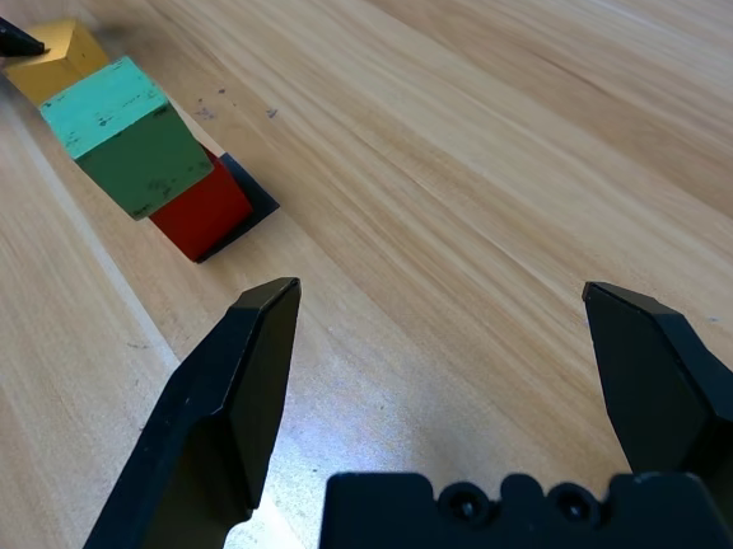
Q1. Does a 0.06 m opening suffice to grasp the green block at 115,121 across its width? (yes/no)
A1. yes

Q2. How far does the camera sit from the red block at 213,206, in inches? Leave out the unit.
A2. 9.4

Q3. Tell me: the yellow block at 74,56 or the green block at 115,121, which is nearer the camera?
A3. green block

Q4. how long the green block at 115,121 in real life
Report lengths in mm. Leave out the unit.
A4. 57

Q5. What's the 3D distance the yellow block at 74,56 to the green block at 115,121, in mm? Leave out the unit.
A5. 149

